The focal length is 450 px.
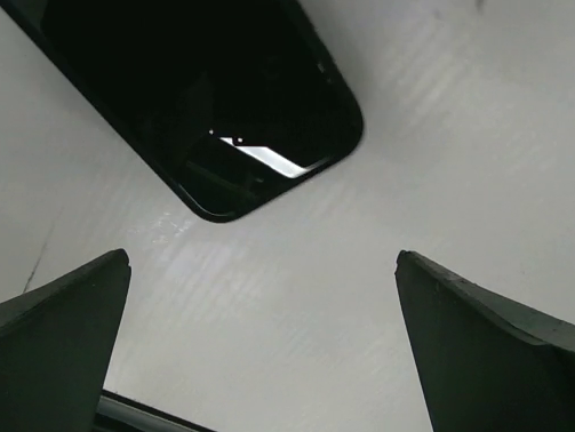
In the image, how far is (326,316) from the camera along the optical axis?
0.734ft

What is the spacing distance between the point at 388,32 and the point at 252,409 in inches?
8.87

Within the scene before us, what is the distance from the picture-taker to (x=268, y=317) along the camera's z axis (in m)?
0.225

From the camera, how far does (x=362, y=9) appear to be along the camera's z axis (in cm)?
14.2

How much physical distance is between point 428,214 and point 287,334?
0.314 ft

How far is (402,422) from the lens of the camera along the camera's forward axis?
278 millimetres

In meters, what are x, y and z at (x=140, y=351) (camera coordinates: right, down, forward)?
(-0.081, 0.074, 0.243)

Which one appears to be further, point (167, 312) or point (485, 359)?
point (167, 312)

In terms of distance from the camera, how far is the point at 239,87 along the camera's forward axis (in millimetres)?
152

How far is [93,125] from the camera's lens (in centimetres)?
16.5

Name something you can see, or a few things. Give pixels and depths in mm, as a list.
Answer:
- black phone [208,77]: 150 mm

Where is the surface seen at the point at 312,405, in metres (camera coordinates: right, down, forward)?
(0.015, 0.113, 0.270)

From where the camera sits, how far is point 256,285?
21.2 centimetres

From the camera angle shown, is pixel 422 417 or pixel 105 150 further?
pixel 422 417

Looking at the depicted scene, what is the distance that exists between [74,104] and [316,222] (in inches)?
4.12

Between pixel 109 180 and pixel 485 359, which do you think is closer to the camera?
pixel 485 359

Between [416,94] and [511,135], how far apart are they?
4.0cm

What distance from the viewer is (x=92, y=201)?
18.5cm
